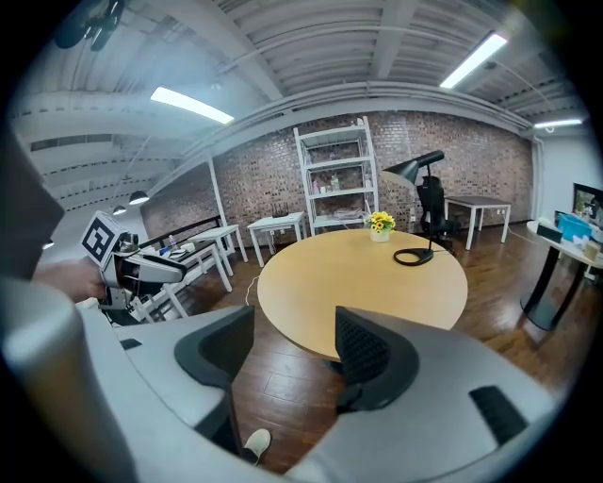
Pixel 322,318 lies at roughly 42 centimeters from the camera.
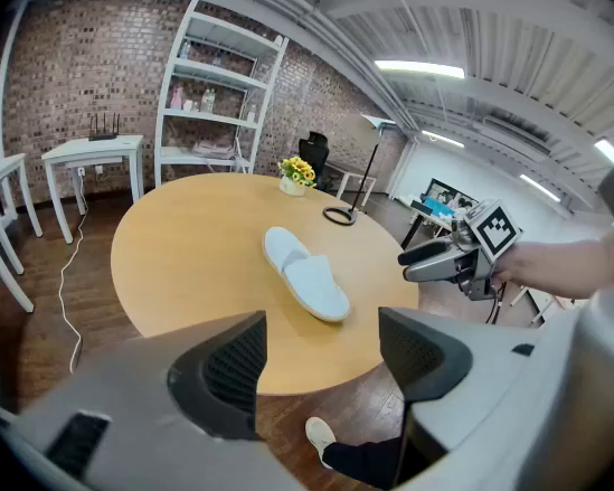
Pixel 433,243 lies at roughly 29 centimeters from the camera.
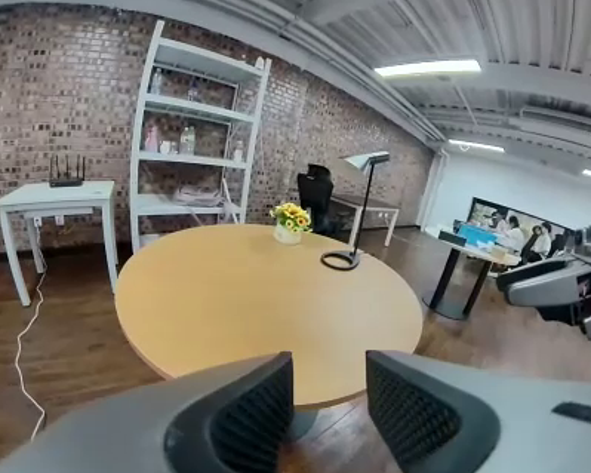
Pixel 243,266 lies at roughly 80 centimeters from the camera.
